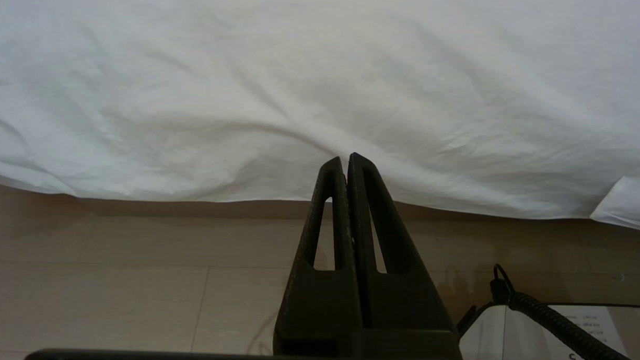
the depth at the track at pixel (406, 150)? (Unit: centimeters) Not visible.
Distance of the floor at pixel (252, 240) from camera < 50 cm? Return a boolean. False
